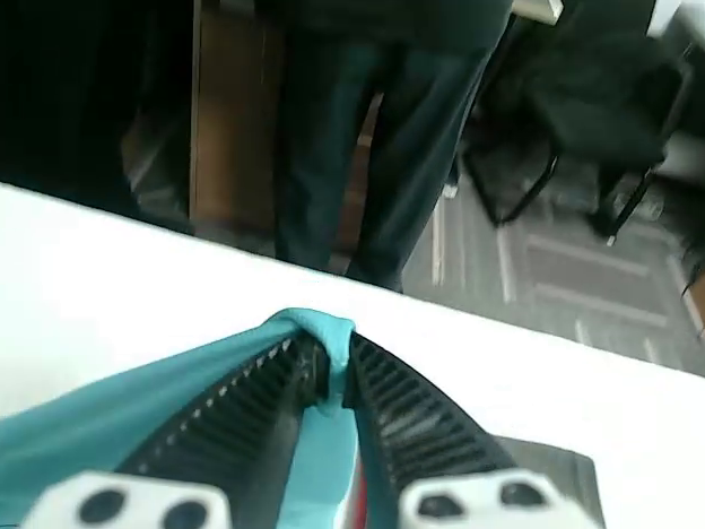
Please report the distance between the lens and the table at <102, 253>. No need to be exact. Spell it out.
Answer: Forty-seven centimetres.
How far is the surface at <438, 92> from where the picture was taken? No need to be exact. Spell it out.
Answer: Eighty-six centimetres.
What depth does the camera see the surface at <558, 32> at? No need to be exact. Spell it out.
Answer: One hundred sixty centimetres.
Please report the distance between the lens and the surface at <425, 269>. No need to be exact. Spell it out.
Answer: One hundred fifty centimetres.
